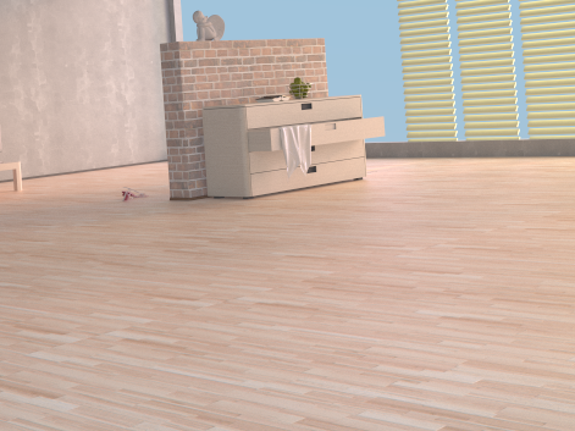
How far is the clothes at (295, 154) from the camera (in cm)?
701.8
